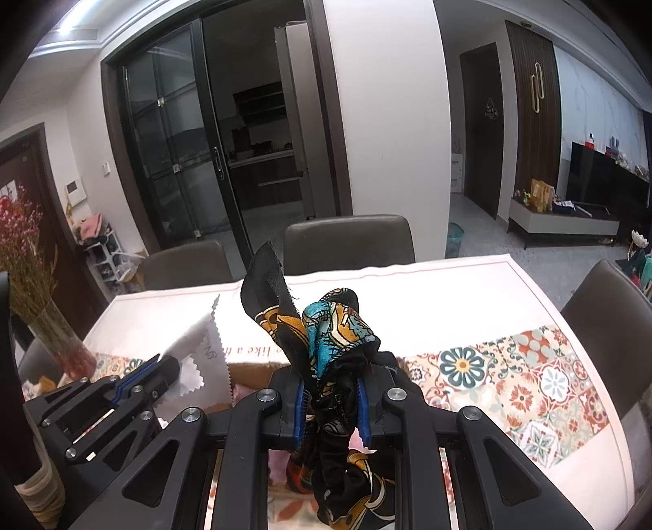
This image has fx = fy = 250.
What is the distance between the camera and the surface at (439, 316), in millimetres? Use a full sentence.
The distance from the camera to the surface at (439, 316) is 506 mm.

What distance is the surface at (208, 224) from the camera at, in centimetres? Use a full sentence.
The z-distance from the camera to the surface at (208, 224) is 164.2 cm.

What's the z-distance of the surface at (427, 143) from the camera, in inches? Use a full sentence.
From the viewpoint of this photo, the surface at (427, 143) is 45.5 in away.

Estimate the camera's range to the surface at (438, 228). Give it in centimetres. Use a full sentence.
The surface at (438, 228) appears at a camera distance of 147.1 cm.

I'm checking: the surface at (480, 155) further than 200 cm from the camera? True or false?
true

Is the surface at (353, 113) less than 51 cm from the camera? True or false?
false

